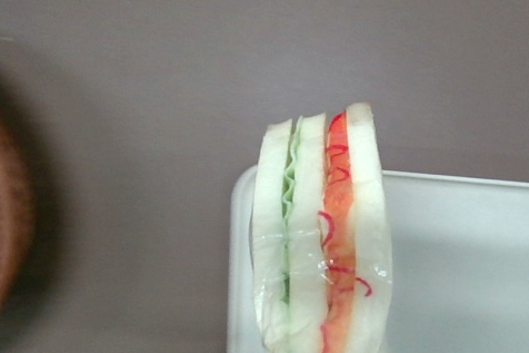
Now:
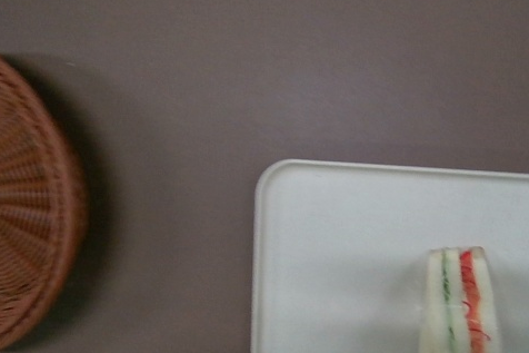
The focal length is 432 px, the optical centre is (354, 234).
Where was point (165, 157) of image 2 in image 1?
[125, 153]
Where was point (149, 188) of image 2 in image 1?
[107, 189]
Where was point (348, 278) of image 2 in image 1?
hidden
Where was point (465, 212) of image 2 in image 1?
[468, 222]
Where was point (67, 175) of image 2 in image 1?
[3, 175]
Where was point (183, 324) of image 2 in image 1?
[149, 343]
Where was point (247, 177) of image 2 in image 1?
[222, 179]
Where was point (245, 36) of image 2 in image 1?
[220, 14]
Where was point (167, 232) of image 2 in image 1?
[129, 239]
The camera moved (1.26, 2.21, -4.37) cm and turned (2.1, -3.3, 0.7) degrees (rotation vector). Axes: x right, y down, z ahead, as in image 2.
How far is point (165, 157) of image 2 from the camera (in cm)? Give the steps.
Match in image 1: (125, 153)
Lens distortion: small
Corrected for the turn = (125, 153) rotated by (-2.1, 3.3, -0.7) degrees = (156, 174)
Parallax in y = 174 - 157 = 17 px
Pixels from centre = 174 - 234 = -60 px
Depth = (focal length × move down - pixels from centre × move ahead) / parallax = (432 × 2.21 - (-60) × (-4.37)) / 17 = (954.72 - 262.2) / 17 = 692.52 / 17 = 40.7 cm
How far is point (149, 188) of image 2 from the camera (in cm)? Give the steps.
Match in image 1: (107, 189)
Lens distortion: small
Corrected for the turn = (107, 189) rotated by (-2.1, 3.3, -0.7) degrees = (139, 209)
Parallax in y = 209 - 188 = 21 px
Pixels from centre = 209 - 234 = -25 px
Depth = (focal length × move down - pixels from centre × move ahead) / parallax = (432 × 2.21 - (-25) × (-4.37)) / 21 = (954.72 - 109.25) / 21 = 845.47 / 21 = 40.3 cm
